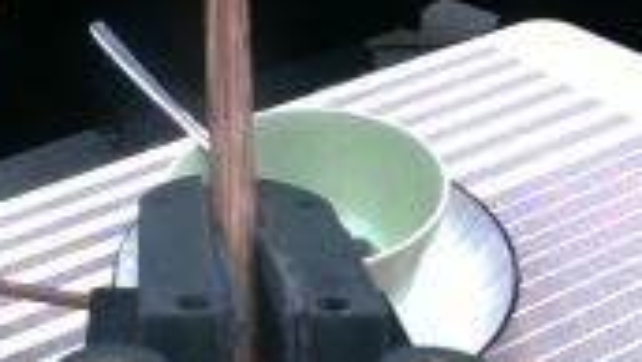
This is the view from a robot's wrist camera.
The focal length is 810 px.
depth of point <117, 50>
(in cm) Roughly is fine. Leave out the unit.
39
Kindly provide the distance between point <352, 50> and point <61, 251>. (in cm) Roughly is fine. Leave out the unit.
140
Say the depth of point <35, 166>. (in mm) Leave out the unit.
1444
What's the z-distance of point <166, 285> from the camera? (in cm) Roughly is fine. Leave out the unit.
8
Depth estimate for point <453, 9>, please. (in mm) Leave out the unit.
1970
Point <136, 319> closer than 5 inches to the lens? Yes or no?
yes
